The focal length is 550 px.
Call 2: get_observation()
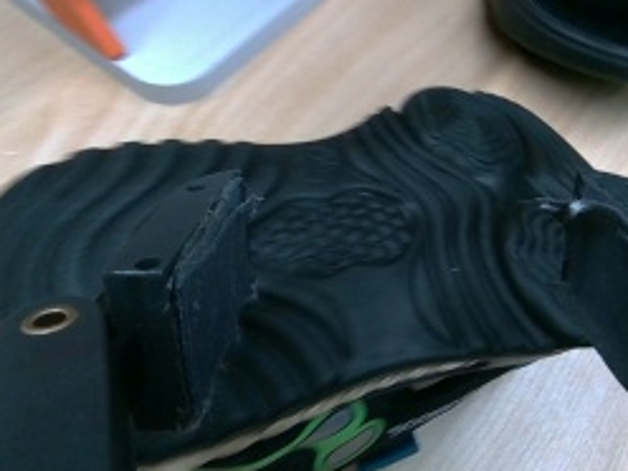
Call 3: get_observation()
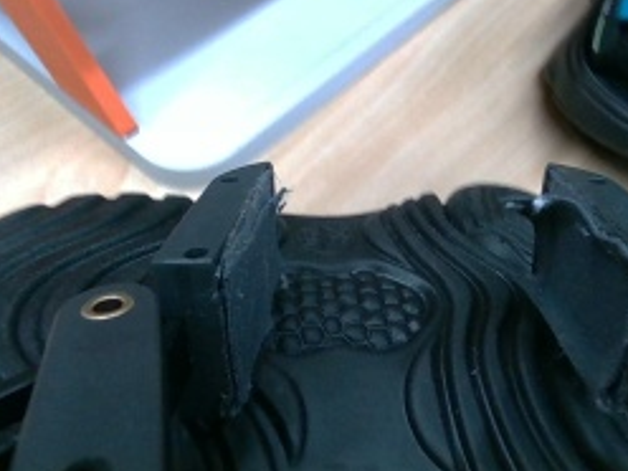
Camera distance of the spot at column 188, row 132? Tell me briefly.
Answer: About 20.3 centimetres from the camera.
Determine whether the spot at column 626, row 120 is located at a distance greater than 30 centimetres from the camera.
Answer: nope
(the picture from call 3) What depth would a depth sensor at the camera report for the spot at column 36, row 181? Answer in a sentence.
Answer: I'd say 20.4 centimetres.
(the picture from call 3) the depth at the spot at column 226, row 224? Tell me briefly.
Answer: Depth: 9.2 centimetres.
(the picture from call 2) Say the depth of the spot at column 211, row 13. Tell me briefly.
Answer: Roughly 24.5 centimetres.
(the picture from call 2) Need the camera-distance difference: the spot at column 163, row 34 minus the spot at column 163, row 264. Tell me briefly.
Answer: By about 16.4 centimetres.
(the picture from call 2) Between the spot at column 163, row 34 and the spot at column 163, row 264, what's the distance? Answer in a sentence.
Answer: It comes to 19.2 centimetres.
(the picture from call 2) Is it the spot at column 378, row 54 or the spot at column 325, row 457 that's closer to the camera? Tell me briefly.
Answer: Looks like the spot at column 325, row 457.
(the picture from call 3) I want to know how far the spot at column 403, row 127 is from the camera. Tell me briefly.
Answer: Around 21.8 centimetres.
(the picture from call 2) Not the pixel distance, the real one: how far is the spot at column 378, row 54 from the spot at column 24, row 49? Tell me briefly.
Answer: About 15.4 centimetres.
